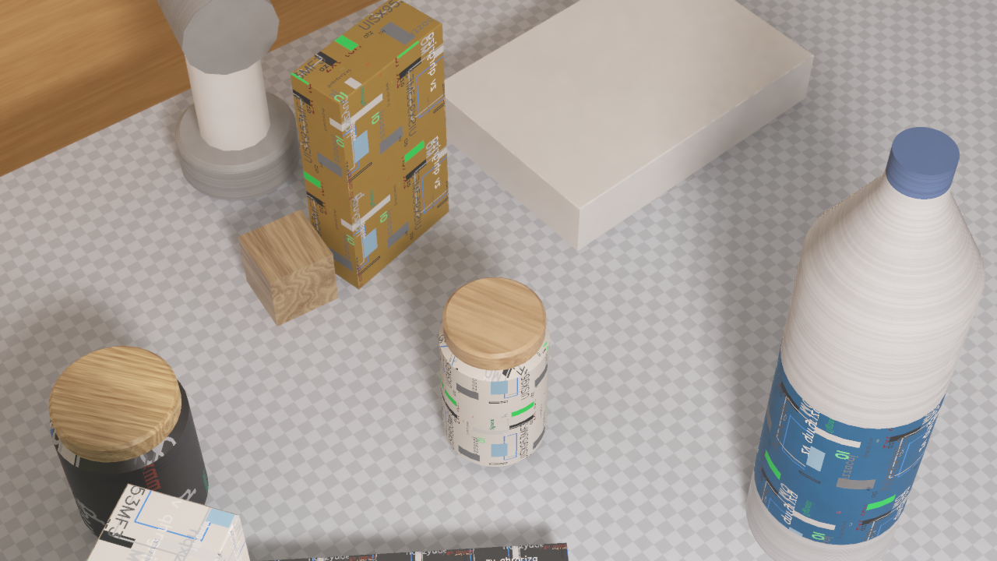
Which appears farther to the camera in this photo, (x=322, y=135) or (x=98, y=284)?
(x=98, y=284)

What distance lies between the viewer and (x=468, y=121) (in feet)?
3.698

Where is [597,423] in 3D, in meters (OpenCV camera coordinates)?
(0.061, 0.089, 1.013)

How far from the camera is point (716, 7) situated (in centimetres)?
119.4

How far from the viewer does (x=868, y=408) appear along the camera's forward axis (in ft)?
2.661

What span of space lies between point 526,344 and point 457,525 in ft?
0.426

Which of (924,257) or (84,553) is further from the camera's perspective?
(84,553)

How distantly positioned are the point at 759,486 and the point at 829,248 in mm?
204

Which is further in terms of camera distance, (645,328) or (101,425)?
(645,328)

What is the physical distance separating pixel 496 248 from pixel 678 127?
0.493 ft

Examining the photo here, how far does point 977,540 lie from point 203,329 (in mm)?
499

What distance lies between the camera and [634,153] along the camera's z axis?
1.100m

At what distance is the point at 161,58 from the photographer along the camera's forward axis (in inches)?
57.00

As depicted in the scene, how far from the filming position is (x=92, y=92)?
1425 millimetres

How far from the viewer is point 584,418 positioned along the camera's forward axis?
3.332ft

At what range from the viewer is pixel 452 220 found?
1120mm

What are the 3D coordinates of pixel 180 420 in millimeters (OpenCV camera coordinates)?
(-177, 78, 908)
